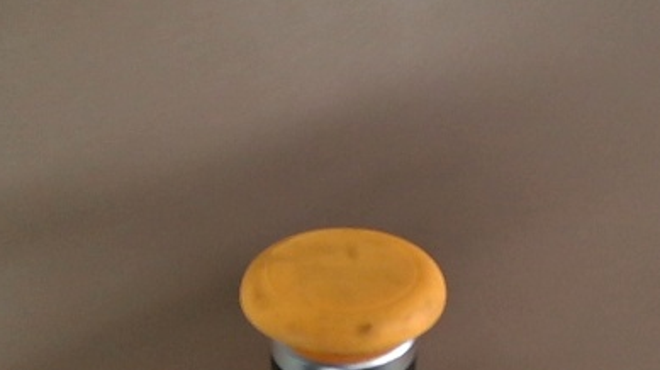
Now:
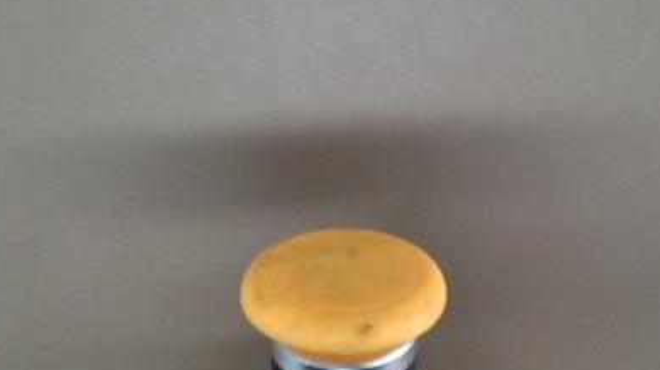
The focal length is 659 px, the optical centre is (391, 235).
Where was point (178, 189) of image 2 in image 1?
[648, 47]
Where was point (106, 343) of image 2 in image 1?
[619, 152]
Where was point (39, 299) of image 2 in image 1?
[580, 136]
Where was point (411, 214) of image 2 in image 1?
out of view
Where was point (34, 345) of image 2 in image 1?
[580, 165]
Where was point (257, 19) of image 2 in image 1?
out of view
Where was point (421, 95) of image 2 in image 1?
out of view
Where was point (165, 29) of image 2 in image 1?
out of view
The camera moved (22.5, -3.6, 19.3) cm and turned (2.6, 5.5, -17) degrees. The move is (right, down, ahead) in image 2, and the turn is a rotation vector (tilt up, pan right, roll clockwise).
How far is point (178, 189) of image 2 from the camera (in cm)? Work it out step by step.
In image 1: (648, 47)
Lens distortion: small
Without the rotation = (648, 47) rotated by (-2.6, -5.5, 17) degrees = (613, 155)
Shift in x = 613 - 178 = 435 px
Pixels from centre = 613 - 391 = 222 px
Depth = (focal length * move right - pixels from centre * move ahead) / shift = (659 * 22.5 - 222 * 19.3) / 435 = (14827.5 - 4284.6) / 435 = 10542.9 / 435 = 24.2 cm
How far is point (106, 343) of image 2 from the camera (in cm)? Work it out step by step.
In image 1: (619, 152)
Lens distortion: small
Without the rotation = (619, 152) rotated by (-2.6, -5.5, 17) degrees = (560, 243)
Shift in x = 560 - 106 = 454 px
Pixels from centre = 560 - 391 = 169 px
Depth = (focal length * move right - pixels from centre * move ahead) / shift = (659 * 22.5 - 169 * 19.3) / 454 = (14827.5 - 3261.7) / 454 = 11565.8 / 454 = 25.5 cm
